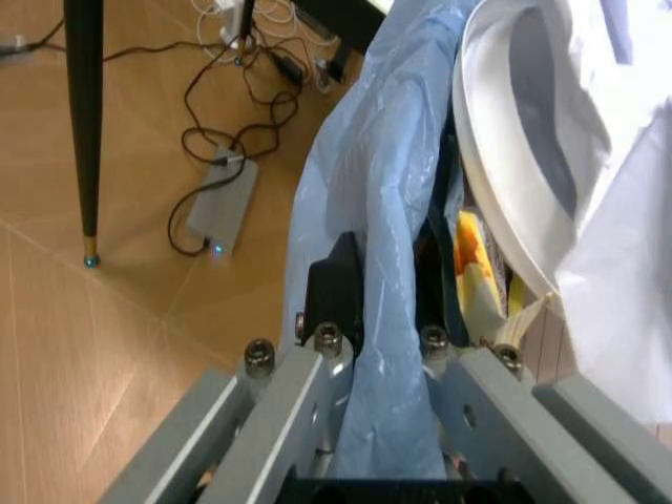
(1) Compute the norm of the vector from the surface at (158,380) to the surface at (97,138). Measure in centimetres.
Solution: 43.3
(2) In the actual world, the surface at (242,166) is how far from the surface at (264,197) in centimetres?
Solution: 10.0
(3) In this picture, how far from the camera is the surface at (158,380) in centimetres?
Solution: 81.0
(4) How far into the scene is the surface at (104,271), counting from the camera in centimetres?
Solution: 85.3
(5) Check whether the distance from the camera to the surface at (221,174) is below 70 centimeters. (yes/no)
Solution: no
(6) Which would the camera see as farther away: the surface at (264,197) or the surface at (97,138)?
Solution: surface at (264,197)
(7) I'd like the distance from the camera to the surface at (240,21). Measure in centimetres.
Solution: 118.2
